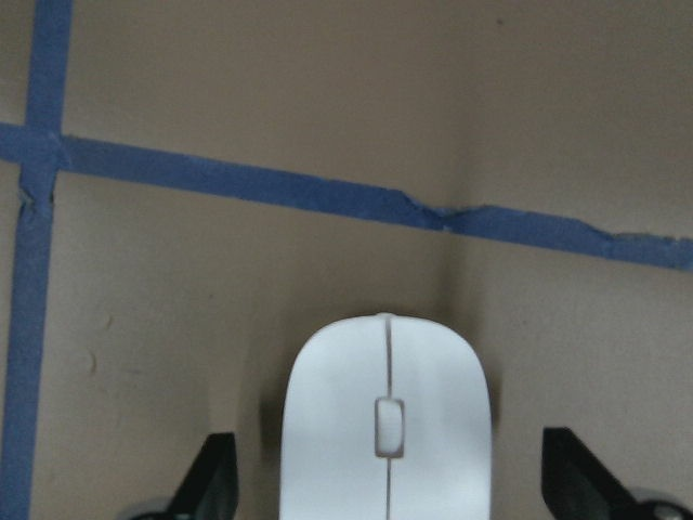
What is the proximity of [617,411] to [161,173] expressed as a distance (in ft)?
0.518

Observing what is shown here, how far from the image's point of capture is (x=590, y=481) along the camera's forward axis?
0.116 m

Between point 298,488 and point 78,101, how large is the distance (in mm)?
123

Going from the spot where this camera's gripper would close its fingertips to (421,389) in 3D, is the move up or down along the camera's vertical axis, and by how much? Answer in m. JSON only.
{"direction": "up", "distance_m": 0.024}

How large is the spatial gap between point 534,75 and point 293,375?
0.358 feet

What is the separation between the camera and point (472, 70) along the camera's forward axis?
14.3 cm

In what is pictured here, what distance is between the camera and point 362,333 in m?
0.138

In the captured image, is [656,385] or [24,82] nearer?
[24,82]

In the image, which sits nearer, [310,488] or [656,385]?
[310,488]

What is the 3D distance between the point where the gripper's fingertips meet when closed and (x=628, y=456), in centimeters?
7.9

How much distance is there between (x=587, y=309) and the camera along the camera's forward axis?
0.154 metres

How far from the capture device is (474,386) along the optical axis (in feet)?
0.454

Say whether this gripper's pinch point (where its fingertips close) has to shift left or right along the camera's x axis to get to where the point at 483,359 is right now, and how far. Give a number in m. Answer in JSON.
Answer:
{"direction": "right", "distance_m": 0.029}

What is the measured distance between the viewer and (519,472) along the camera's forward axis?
0.161 m

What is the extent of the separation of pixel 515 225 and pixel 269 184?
0.243ft

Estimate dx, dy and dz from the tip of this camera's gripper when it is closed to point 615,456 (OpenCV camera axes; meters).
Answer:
(0.074, 0.005, 0.002)

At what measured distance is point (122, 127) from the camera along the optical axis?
0.140 metres

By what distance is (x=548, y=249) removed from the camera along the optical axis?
151 mm

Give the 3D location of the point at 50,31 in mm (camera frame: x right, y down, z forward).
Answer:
(-83, -61, 136)

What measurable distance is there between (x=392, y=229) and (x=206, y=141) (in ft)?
0.193

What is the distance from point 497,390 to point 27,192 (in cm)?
15.1

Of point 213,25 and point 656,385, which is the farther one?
point 656,385

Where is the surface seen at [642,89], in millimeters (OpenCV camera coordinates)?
(85, -49, 146)

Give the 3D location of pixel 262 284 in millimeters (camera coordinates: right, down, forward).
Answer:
(-27, 8, 148)

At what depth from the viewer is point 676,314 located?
0.511 ft
